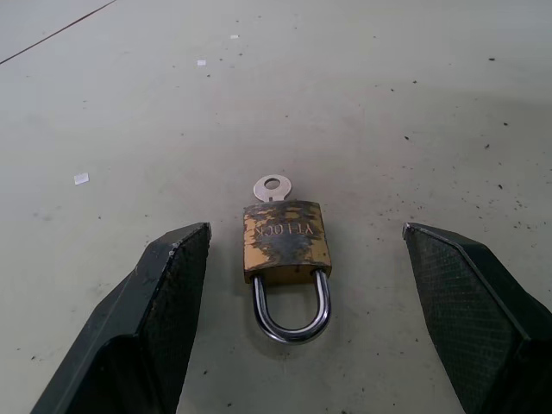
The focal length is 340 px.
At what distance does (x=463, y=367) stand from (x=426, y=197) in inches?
2.44

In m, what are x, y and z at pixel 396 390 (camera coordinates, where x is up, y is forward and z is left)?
(-0.043, 0.080, -0.029)

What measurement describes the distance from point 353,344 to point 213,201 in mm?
64

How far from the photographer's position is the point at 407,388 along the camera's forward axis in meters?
0.080

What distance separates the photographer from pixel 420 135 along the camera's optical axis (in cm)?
14.2

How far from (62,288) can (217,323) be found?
0.157 feet

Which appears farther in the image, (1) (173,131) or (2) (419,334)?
(1) (173,131)

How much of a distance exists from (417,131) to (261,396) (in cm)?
11.9

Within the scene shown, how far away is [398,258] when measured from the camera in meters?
0.104

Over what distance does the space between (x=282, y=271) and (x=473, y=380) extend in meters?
0.048

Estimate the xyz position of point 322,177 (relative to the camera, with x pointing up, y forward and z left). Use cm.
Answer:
(1.2, 12.7, -1.7)

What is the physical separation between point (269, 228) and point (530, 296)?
62mm

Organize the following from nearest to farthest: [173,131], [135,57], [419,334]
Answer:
[419,334] < [173,131] < [135,57]

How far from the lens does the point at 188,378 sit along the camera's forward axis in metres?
0.081

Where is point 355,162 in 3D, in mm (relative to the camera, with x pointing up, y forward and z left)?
(18, 131, -31)

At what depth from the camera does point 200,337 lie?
0.088m

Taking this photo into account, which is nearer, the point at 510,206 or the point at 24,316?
the point at 24,316

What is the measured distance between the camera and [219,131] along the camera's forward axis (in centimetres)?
14.4

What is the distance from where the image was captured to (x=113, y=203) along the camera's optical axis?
0.392ft

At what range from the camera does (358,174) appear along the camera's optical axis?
12.7 cm

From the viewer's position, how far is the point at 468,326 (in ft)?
0.231

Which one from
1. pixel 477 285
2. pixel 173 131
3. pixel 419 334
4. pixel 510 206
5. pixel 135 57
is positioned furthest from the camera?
pixel 135 57

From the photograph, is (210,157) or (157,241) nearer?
(157,241)
